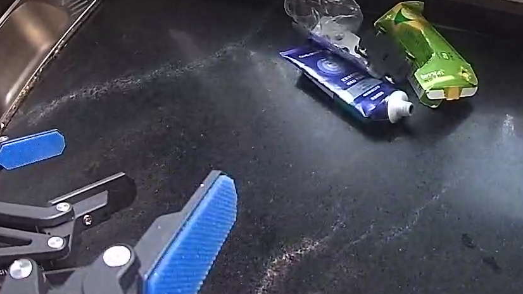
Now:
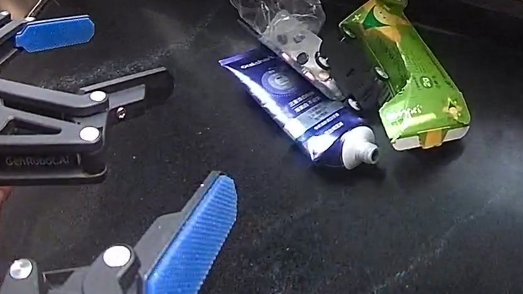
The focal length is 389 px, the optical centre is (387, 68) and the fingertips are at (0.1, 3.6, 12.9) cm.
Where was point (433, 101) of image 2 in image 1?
[451, 68]
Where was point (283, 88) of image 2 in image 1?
[335, 70]
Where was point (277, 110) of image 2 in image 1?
[331, 85]
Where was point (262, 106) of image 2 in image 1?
[318, 83]
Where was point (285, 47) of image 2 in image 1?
[331, 42]
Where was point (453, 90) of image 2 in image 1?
[464, 62]
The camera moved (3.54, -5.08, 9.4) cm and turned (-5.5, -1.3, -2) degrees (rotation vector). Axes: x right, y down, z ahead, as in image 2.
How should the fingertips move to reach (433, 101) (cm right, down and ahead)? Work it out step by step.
In image 1: (451, 68)
Lens distortion: small
With the camera's turn undone = (451, 68) rotated by (5.5, 1.3, 2) degrees = (461, 33)
Parallax in y = 33 - 101 = -68 px
Pixels from centre = 33 - 68 = -35 px
Depth = (focal length * move down - pixels from centre * move ahead) / parallax = (389 * (-5.08) - (-35) * 9.4) / (-68) = (-1976.12 - (-329)) / (-68) = -1647.12 / (-68) = 24.2 cm
Right of the camera = (x - centre x) * depth / focal length = (433 - 387) * 24.2 / 389 = 2.9 cm
Down from the camera = (y - centre y) * depth / focal length = (101 - 68) * 24.2 / 389 = 2.1 cm
Offset = (right, down, depth) - fingertips = (2.9, 2.1, 24.2) - (0.1, 3.6, 12.9) = (2.8, -1.5, 11.3) cm
Is that point where the fingertips would close? no
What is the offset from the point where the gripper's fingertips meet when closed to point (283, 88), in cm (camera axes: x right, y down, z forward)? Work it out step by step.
In image 1: (335, 70)
Lens distortion: small
With the camera's turn undone = (335, 70) rotated by (5.5, 1.3, 2) degrees = (344, 31)
Parallax in x = 344 - 283 = 61 px
Pixels from centre = 344 - 387 = -43 px
Depth = (focal length * move right - pixels from centre * move ahead) / parallax = (389 * 3.54 - (-43) * 9.4) / 61 = (1377.06 - (-404.2)) / 61 = 1781.26 / 61 = 29.2 cm
Right of the camera: about -8.0 cm
Down from the camera: about 1.5 cm
Offset = (right, down, depth) - fingertips = (-8.0, 1.5, 29.2) - (0.1, 3.6, 12.9) = (-8.1, -2.1, 16.3) cm
Is that point where the fingertips would close? no
